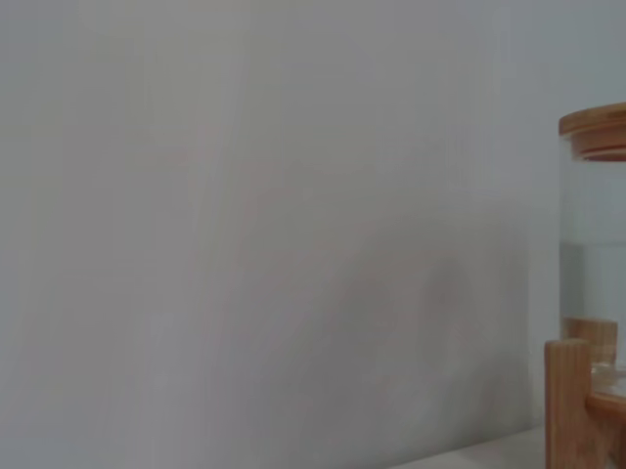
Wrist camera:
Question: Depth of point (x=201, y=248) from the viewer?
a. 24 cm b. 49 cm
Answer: b.

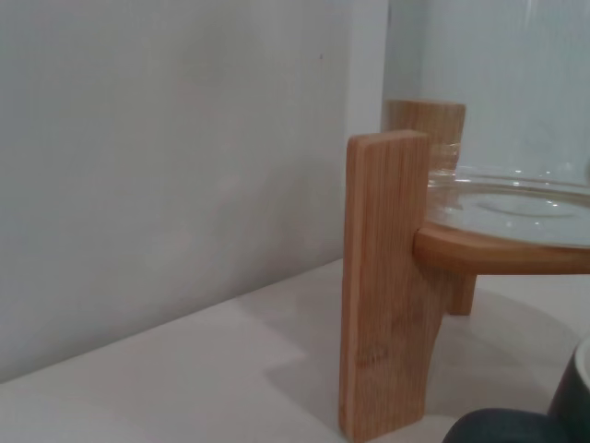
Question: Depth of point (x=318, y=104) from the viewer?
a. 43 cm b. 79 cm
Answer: a.

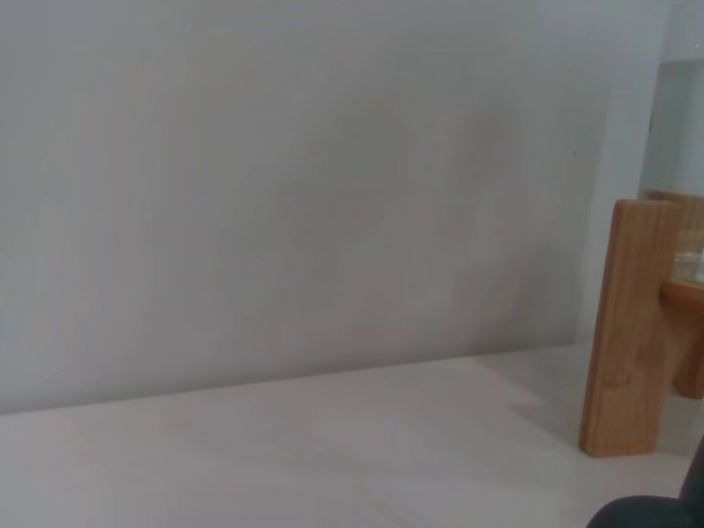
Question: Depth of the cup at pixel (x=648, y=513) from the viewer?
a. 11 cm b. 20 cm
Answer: b.

